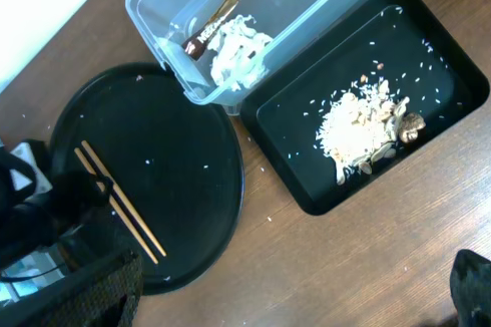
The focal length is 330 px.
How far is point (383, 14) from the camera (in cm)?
43.6
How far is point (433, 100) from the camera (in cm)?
41.8
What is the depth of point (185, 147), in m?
0.502
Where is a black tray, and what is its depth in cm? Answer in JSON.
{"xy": [383, 34], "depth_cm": 43.5}
